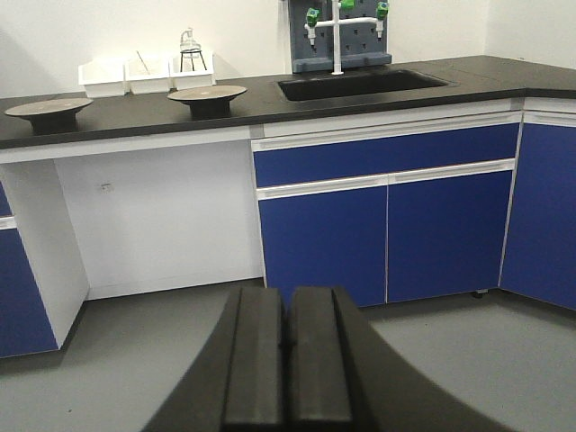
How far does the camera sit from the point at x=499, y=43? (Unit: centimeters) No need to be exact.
186 centimeters
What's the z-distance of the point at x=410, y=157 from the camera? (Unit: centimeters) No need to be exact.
130 centimeters
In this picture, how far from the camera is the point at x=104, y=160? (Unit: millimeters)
1557 millimeters
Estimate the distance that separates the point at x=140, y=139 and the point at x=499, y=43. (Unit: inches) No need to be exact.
60 inches
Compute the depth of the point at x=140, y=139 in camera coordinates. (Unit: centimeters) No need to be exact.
118 centimeters
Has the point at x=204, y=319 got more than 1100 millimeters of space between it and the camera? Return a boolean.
true
